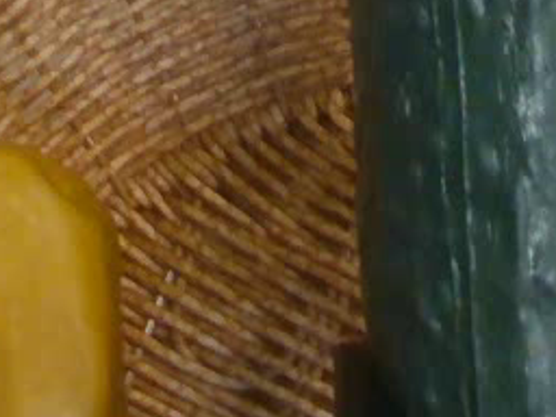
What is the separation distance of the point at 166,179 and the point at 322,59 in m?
0.042

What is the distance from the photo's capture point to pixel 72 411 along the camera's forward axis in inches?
8.99

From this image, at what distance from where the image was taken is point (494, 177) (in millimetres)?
144

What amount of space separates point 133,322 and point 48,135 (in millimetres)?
43

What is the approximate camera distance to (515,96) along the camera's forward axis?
14.4cm

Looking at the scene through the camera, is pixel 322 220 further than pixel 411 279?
Yes

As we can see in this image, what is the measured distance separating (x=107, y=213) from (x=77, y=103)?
3.3 cm

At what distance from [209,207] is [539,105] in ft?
0.473

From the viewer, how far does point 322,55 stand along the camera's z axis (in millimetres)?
280

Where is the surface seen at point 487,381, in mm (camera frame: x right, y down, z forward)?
(23, 19, 145)

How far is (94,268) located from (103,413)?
0.027 m

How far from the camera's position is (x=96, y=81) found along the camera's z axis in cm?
27.7

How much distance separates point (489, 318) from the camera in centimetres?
14.5

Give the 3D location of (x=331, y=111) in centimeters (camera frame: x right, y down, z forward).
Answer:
(1.1, -2.1, 28.2)

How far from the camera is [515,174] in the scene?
14.4cm

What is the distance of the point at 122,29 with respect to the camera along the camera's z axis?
0.901 feet

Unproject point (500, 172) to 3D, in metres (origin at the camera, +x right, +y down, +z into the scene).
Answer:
(0.024, -0.004, 0.144)

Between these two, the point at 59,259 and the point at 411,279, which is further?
the point at 59,259

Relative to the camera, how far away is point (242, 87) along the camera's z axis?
282 mm

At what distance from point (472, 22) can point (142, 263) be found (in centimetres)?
14.6
